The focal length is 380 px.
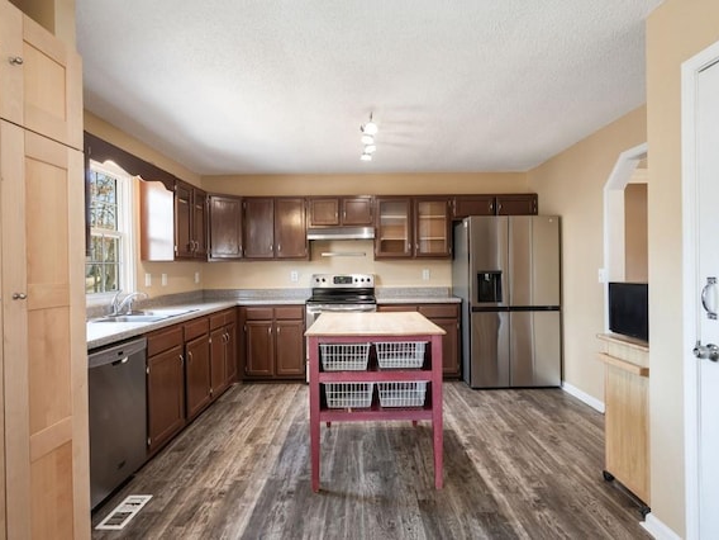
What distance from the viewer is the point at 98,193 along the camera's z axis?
3024mm

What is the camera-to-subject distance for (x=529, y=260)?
3.92 meters

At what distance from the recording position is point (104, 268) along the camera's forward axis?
3.04m

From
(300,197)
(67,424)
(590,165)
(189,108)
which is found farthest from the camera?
(300,197)

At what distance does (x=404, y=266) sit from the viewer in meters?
4.76

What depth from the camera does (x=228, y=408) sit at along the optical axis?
3.46 metres

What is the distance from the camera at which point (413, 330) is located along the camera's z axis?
2236 mm

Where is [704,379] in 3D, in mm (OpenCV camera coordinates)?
(1401, 445, 1545)

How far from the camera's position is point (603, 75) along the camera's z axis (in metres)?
2.36

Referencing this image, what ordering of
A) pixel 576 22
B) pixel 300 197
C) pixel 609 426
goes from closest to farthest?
pixel 576 22 < pixel 609 426 < pixel 300 197

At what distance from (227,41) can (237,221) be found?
2649 mm

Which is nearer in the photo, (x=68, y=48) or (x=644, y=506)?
(x=68, y=48)

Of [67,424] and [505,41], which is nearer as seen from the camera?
[67,424]

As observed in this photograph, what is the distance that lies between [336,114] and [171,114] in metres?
1.24

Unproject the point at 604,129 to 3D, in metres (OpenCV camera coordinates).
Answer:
(2.08, -1.19, 3.22)

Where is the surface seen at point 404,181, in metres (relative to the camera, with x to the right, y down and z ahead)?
(0.56, -1.10, 4.71)

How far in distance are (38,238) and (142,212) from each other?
2.28 meters

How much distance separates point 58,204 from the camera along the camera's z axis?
1426 millimetres

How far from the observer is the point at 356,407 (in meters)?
2.30

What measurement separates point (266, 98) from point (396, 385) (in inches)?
82.1

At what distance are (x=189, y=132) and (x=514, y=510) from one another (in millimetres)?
3530

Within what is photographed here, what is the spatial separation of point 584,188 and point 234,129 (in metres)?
3.18

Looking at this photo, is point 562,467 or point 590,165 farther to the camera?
point 590,165
